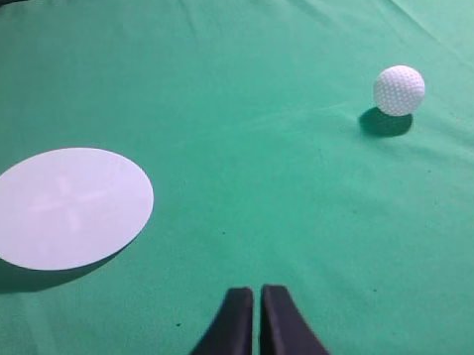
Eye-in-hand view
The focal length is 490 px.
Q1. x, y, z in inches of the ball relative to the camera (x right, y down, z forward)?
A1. (4.6, -3.3, 15.1)

